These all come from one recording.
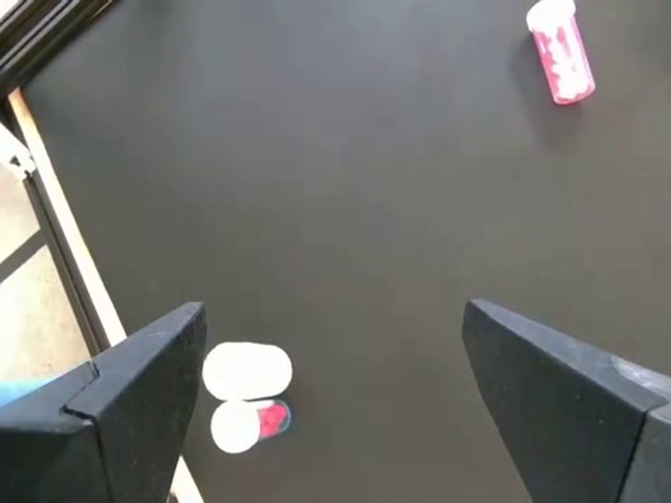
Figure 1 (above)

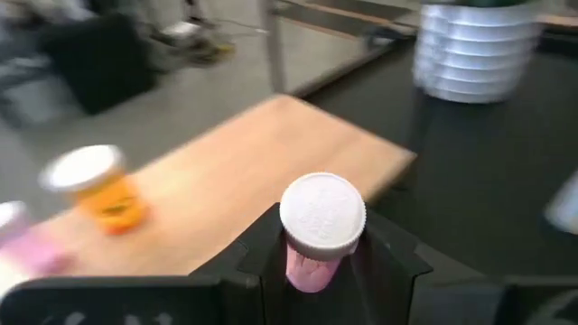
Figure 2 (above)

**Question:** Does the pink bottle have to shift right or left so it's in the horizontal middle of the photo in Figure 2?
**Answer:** right

